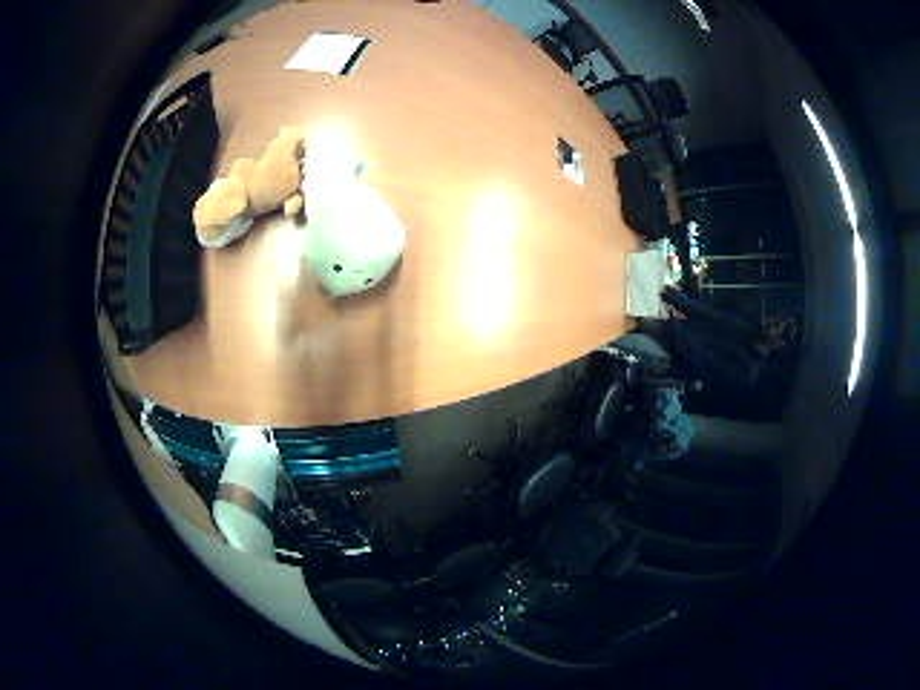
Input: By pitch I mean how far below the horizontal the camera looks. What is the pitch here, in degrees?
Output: Approximately 57°.
